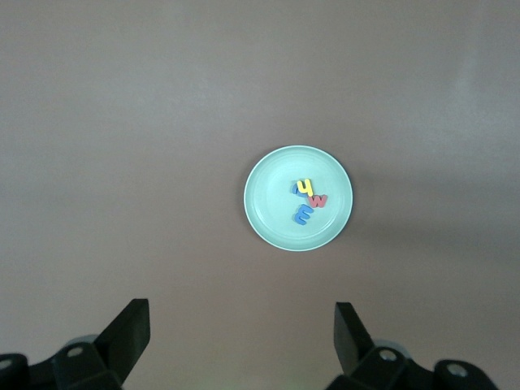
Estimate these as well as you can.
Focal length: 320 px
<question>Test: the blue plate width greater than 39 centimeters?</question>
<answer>no</answer>
